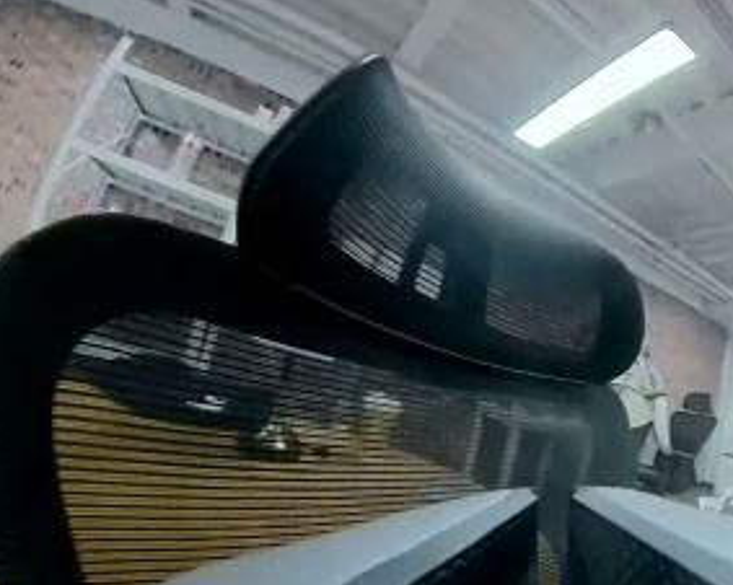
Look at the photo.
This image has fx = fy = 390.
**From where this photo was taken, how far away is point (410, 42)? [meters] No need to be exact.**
2.23 m.

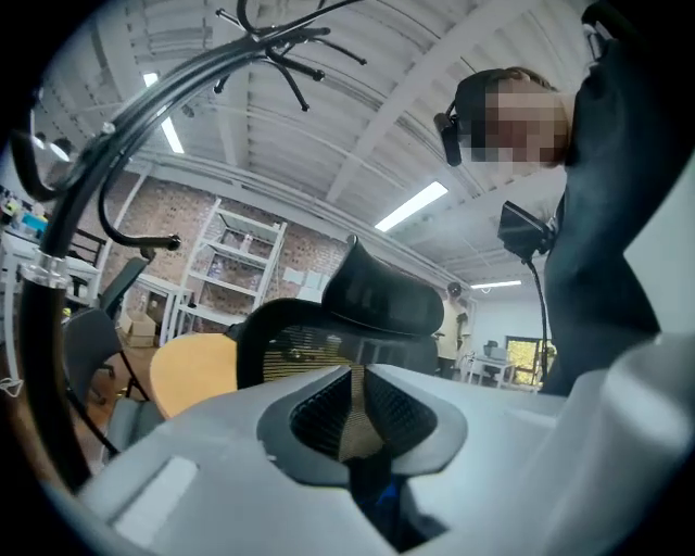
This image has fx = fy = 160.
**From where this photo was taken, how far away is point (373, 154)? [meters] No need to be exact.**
1.74 m.

